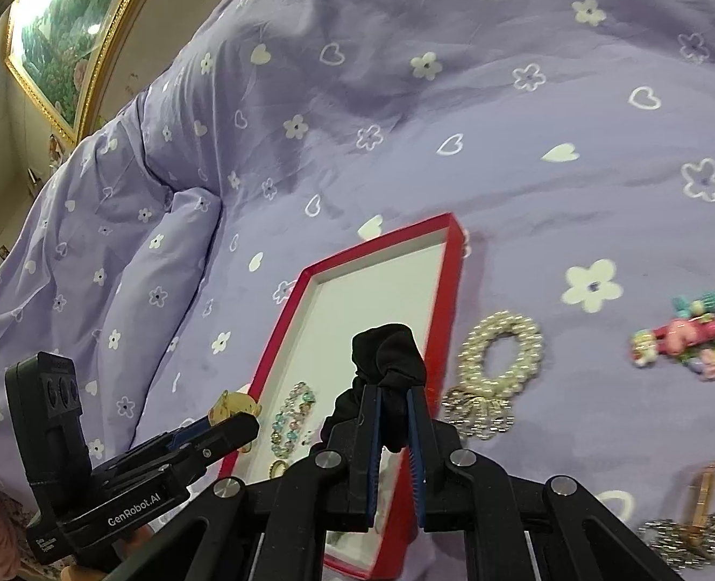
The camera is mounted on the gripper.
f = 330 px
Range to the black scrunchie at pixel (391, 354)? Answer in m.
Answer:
Approximately 0.135 m.
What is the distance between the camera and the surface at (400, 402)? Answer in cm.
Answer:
12.1 cm or so.
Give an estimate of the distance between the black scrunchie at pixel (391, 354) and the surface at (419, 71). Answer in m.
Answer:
~0.419 m
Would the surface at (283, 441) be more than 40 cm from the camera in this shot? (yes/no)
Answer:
no
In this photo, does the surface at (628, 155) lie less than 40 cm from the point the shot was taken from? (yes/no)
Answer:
yes
